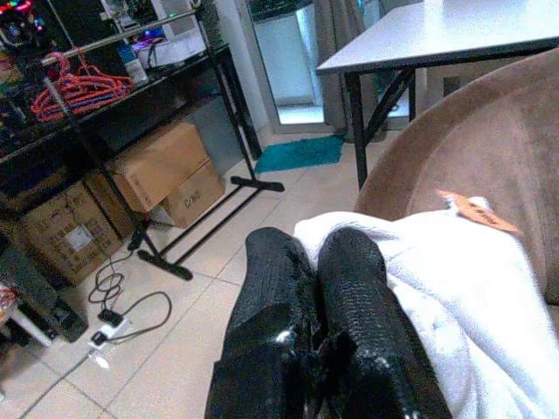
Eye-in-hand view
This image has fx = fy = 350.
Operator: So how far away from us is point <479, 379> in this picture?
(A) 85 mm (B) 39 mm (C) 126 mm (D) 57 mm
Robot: A
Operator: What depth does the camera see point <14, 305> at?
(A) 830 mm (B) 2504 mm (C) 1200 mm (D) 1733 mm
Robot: C
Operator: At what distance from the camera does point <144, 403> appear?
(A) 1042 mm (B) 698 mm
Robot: A
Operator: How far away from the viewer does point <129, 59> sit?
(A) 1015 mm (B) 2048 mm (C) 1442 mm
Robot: C
